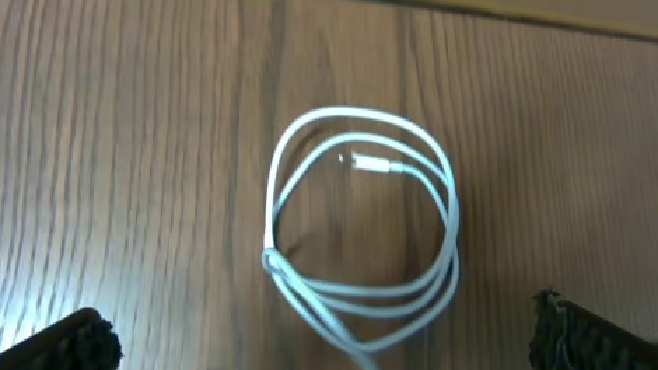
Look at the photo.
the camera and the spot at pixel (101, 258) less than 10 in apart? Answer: yes
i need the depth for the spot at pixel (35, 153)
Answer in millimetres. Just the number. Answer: 192
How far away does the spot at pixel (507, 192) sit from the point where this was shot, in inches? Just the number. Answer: 9.5
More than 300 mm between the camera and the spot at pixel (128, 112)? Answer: no
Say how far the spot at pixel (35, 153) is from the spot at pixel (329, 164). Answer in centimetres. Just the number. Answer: 13.0
